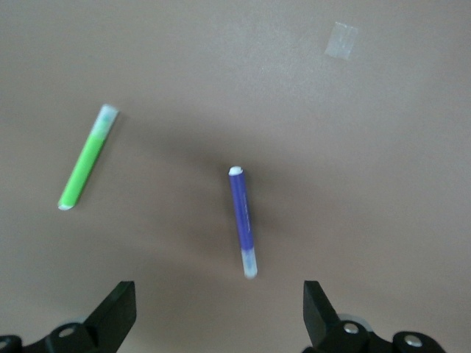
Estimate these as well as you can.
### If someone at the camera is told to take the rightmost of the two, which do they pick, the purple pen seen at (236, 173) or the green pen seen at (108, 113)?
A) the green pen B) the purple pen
B

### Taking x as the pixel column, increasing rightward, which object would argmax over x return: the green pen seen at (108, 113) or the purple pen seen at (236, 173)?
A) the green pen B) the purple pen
B

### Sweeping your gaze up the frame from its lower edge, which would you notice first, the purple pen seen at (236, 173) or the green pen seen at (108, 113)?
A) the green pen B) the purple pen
B

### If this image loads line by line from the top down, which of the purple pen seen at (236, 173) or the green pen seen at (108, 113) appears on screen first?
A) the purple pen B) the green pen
B

